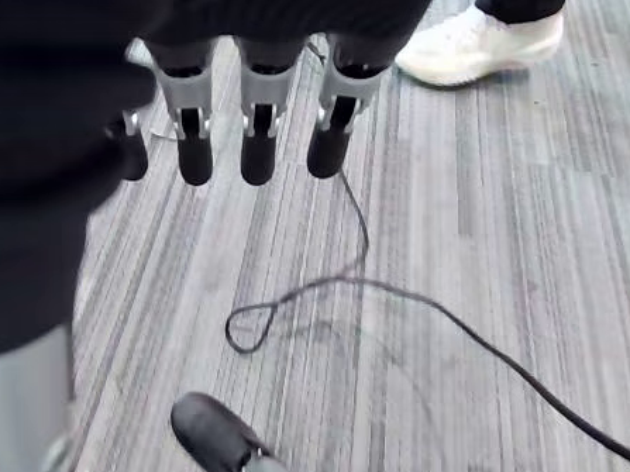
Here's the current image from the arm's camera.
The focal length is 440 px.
Check which of point [505, 272] and point [388, 137] is farther from the camera.
Answer: point [388, 137]
Determine the distance from point [505, 272] to point [83, 443]. Answer in m.
Answer: 0.630
Give me the range from the camera to point [608, 114]. Answer in m.
Answer: 0.907
Point [83, 443] or point [620, 117], which one's closer?
Answer: point [83, 443]
Is point [188, 352] farther from the camera than point [478, 206], or is it the other way around?
Answer: point [478, 206]
How long would a straight line from point [620, 117] to point [188, 352] be (m)?
Answer: 0.875
